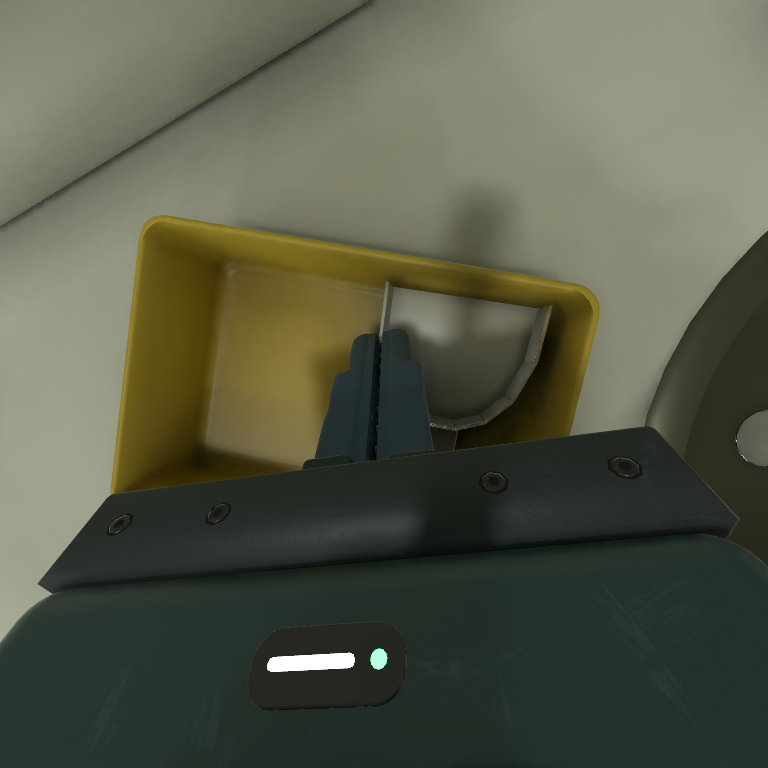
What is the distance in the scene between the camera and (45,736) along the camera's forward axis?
4.1cm

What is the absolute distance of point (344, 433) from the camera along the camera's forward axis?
95 millimetres

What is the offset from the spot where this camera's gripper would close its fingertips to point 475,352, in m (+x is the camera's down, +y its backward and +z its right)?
(0.000, -0.006, 0.042)

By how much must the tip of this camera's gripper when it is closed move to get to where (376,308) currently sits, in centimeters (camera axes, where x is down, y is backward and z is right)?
(-2.4, -2.3, -0.4)

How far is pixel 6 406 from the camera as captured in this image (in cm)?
20.5

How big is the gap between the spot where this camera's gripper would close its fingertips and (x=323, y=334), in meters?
0.043

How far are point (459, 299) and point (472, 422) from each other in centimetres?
5.6

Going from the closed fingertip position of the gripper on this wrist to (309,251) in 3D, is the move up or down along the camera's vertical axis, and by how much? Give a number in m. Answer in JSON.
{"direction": "up", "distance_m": 0.036}

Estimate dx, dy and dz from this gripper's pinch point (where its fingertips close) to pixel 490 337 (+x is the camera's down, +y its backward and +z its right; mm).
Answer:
(-7, -4, 48)

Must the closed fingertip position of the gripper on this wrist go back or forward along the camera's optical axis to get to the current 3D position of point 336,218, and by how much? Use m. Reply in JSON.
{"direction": "forward", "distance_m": 0.024}

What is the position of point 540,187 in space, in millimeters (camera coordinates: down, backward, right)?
(-94, -165, 75)

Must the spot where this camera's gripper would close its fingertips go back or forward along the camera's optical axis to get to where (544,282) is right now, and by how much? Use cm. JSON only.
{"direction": "back", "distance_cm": 3.5}

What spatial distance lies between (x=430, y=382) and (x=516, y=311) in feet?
0.162

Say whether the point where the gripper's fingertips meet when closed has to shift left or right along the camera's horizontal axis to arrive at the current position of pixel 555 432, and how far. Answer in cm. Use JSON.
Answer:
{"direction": "right", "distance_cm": 6.3}

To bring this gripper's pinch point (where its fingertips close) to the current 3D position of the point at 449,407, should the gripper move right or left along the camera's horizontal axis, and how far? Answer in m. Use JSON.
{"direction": "right", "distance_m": 0.031}

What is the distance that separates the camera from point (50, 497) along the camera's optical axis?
20.7 cm

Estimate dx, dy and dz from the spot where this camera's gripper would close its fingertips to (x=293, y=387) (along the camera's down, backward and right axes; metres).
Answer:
(0.016, -0.031, -0.048)

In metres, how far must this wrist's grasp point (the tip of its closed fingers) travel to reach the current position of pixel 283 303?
0.065

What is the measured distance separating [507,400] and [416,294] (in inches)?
2.46

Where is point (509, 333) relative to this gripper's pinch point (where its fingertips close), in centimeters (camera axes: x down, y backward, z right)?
(-0.8, -0.3, 5.6)
